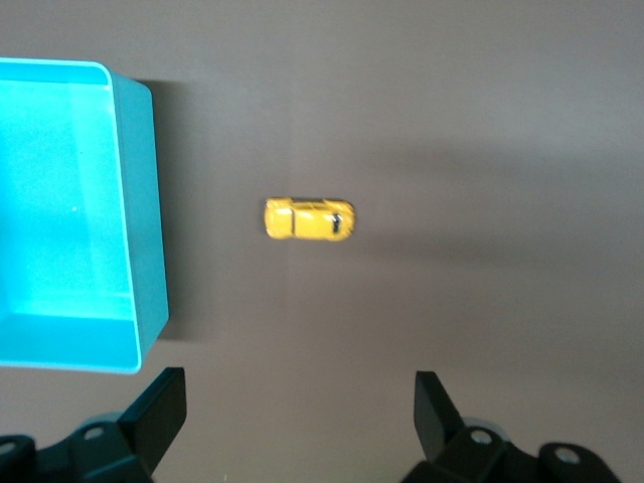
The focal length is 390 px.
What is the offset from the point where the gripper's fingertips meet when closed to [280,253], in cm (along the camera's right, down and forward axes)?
(-4.7, -5.3, 33.2)

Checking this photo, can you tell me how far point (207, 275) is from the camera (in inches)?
20.00

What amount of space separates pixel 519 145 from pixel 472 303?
20.3cm

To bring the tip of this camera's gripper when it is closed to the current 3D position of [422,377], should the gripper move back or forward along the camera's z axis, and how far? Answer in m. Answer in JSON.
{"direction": "back", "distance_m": 0.022}

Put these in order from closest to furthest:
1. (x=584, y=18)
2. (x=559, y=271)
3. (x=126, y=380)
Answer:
1. (x=584, y=18)
2. (x=559, y=271)
3. (x=126, y=380)

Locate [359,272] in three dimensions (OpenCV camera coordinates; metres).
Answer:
(0.044, 0.034, 0.500)

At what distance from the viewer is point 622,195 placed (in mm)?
462

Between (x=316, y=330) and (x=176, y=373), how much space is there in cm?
39.1

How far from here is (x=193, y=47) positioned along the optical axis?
427 mm

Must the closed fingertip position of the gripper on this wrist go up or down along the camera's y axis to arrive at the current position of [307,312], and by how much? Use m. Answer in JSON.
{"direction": "down", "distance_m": 0.026}

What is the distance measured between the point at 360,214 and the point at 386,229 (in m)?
0.038

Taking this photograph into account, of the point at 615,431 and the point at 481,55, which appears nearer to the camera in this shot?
the point at 481,55

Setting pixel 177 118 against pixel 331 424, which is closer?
pixel 177 118

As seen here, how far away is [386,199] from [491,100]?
0.160m

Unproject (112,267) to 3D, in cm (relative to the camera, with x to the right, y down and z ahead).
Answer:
(-27.9, 2.8, 50.8)

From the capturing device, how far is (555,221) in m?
0.473

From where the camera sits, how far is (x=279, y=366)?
1.788ft

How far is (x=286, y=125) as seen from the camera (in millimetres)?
449

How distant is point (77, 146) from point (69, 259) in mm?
148

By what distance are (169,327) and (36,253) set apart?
0.195m

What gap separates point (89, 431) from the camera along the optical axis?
0.347 feet

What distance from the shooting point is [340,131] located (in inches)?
17.71

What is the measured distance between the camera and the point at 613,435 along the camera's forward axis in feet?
1.851

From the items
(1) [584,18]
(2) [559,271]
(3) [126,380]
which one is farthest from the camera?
(3) [126,380]

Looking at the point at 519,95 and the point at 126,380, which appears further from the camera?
the point at 126,380

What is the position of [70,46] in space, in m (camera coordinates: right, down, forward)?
(-0.282, -0.221, 0.429)

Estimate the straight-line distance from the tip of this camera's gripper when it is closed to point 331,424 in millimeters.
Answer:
455
